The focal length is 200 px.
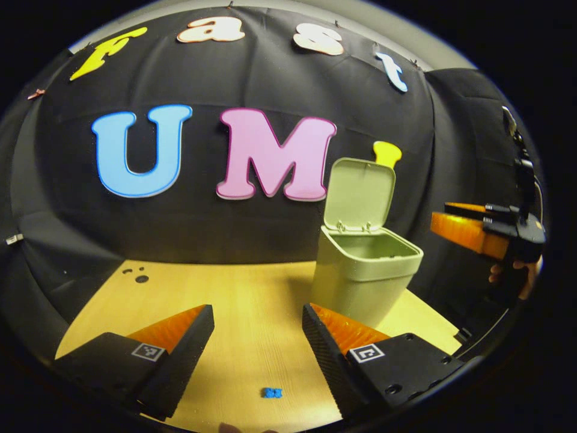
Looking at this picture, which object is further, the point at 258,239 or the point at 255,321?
the point at 258,239

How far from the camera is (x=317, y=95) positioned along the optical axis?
0.485m

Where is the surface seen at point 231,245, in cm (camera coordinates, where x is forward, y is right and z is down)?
(62.1, -19.2, 11.0)

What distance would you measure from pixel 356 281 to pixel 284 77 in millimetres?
618

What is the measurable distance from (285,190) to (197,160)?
27.3 cm

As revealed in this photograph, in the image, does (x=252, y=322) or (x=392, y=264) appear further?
(x=252, y=322)

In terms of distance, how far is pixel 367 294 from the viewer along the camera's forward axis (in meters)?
0.325

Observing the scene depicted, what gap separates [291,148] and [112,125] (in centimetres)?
54.2

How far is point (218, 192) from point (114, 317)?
0.523 m

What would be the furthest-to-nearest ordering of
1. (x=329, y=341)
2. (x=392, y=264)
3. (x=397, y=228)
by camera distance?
(x=397, y=228), (x=392, y=264), (x=329, y=341)

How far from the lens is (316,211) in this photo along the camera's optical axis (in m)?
0.640

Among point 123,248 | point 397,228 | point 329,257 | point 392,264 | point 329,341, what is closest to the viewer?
point 329,341

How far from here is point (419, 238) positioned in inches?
32.35

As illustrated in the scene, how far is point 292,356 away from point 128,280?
0.594 m

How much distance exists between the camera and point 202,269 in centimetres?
63.9

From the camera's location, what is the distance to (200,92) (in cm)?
37.7

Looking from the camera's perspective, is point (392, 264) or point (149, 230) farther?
point (149, 230)

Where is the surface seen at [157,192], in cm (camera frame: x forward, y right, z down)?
(44.9, -36.5, -8.1)

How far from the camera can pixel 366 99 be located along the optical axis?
1.739 feet

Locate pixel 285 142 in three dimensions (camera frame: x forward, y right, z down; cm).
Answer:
(51.3, -0.1, -24.0)

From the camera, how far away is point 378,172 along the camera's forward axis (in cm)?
45.7

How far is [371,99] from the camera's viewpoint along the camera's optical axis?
0.530m

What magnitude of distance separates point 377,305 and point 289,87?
674 mm
